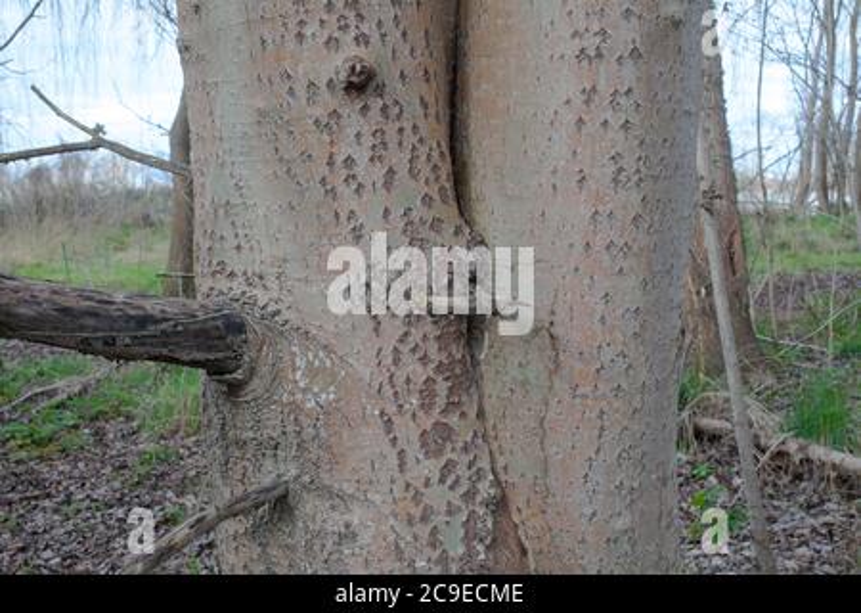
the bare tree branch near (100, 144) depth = 1.89 metres
